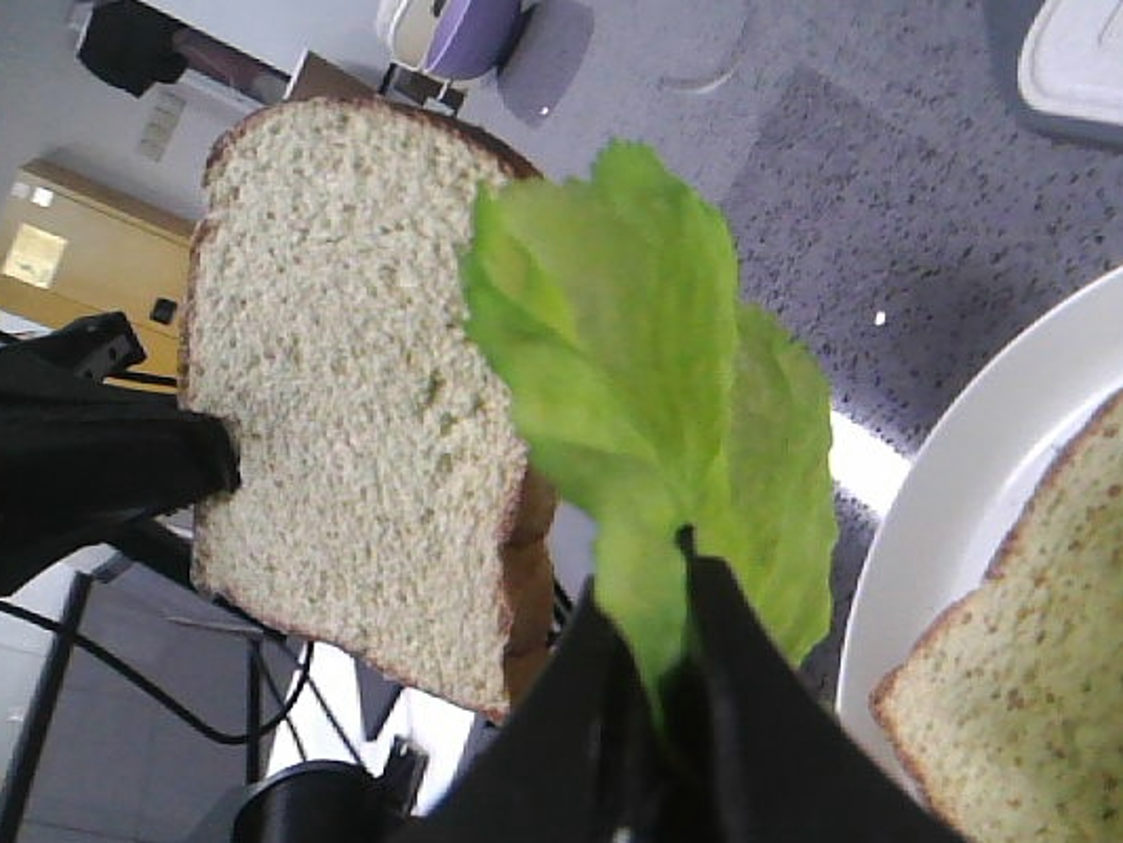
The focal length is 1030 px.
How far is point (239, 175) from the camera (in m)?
0.260
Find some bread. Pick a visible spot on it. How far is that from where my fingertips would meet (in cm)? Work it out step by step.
Where the fingertips would meet: at (666, 648), depth ≈ 11.7 cm
Bread: at (382, 530), depth ≈ 25.5 cm
Forward = object depth − fingertip depth = 25.5 − 11.7 = 13.8 cm
Right of the fingertips ≈ -6.6 cm
Down from the fingertips ≈ 0.9 cm
Total distance = √(forward² + right² + down²) = √(13.8² + (-6.6)² + 0.9²) = 15.3 cm
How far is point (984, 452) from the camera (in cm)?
25.8
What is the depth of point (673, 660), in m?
0.100
